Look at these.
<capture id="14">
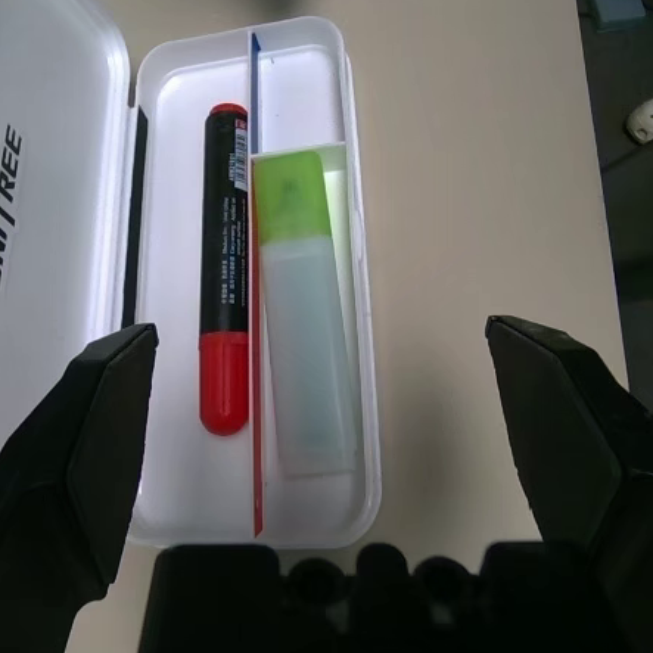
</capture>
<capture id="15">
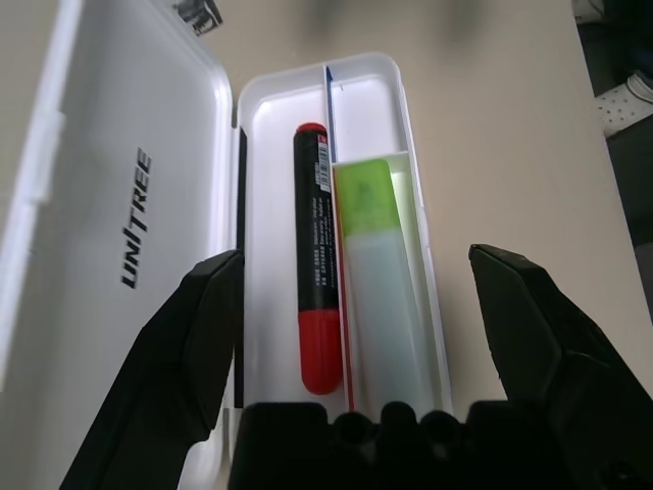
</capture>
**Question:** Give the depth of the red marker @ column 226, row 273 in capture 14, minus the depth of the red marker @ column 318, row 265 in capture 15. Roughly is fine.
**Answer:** 3 centimeters

